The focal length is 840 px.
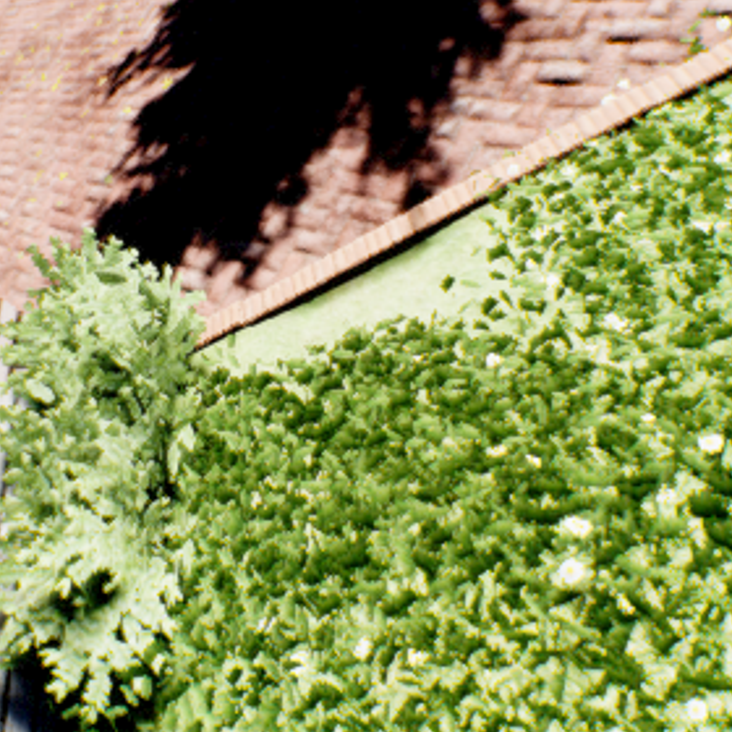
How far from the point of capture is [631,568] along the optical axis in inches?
116

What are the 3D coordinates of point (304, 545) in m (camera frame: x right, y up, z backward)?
(-0.29, -0.74, -3.67)

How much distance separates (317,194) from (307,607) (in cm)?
292

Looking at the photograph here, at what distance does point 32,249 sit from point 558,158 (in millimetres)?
2911

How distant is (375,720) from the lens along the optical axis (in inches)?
116

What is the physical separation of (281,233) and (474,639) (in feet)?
10.00

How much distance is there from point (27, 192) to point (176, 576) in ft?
17.3

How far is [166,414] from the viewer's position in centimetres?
440

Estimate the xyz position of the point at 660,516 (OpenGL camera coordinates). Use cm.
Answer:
(100, -50, -324)

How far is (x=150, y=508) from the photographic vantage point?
12.9ft

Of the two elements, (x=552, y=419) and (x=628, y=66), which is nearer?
(x=552, y=419)

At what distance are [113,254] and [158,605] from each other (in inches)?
80.2

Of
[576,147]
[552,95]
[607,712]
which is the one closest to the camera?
[607,712]

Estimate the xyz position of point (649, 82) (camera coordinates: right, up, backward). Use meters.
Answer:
(1.44, 1.50, -4.48)

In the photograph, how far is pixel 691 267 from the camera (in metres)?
3.88

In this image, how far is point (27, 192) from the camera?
7.62 metres

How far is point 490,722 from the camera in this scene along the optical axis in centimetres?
289

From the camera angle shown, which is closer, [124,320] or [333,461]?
[333,461]

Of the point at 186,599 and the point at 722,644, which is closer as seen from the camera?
the point at 722,644

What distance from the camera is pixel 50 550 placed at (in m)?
3.52

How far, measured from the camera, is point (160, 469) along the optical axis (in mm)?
4015

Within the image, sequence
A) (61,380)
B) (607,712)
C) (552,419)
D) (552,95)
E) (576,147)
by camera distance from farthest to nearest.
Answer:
1. (552,95)
2. (576,147)
3. (61,380)
4. (552,419)
5. (607,712)

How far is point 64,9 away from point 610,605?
32.2 ft
